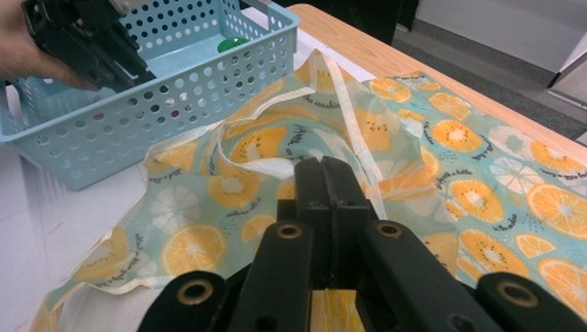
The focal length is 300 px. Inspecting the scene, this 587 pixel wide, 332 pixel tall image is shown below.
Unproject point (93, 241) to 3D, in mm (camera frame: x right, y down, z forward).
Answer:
(-171, 65, 256)

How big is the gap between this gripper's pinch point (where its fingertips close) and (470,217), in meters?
0.20

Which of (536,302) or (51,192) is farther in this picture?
(51,192)

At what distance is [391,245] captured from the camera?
6.7 centimetres

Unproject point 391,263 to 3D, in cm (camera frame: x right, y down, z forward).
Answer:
(2.0, 2.0, 6.1)

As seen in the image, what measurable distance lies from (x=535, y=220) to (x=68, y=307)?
369mm

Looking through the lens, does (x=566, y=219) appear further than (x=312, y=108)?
Yes

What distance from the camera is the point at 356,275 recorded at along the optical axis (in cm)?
8.1

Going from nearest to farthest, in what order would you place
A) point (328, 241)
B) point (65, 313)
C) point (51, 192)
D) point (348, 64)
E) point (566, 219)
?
point (328, 241)
point (65, 313)
point (566, 219)
point (51, 192)
point (348, 64)

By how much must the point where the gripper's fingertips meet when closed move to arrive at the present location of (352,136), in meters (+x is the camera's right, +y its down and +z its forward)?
(0.023, -0.022, 0.050)

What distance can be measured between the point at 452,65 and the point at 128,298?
67.55 inches

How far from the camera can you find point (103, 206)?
278 mm

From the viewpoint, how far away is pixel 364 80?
1.220 ft

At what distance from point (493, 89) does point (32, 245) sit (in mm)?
1674

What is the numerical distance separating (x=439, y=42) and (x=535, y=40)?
452 mm

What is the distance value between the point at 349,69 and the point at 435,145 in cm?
17.3

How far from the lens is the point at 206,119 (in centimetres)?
32.6

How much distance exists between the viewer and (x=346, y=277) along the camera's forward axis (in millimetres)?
81

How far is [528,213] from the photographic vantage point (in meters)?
0.25

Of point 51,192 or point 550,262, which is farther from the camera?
point 51,192

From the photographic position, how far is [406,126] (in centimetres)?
31.4

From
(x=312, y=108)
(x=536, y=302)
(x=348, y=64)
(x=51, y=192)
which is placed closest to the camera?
(x=536, y=302)

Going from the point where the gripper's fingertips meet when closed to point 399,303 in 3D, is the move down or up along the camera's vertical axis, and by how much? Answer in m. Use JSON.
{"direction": "down", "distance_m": 0.018}

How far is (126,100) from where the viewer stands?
0.26 meters

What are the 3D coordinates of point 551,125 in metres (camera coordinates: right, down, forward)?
(1.061, -0.165, 1.225)

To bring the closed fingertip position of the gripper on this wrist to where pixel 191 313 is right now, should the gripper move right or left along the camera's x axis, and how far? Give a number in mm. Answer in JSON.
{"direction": "left", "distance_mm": 27}

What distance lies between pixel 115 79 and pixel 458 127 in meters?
0.35
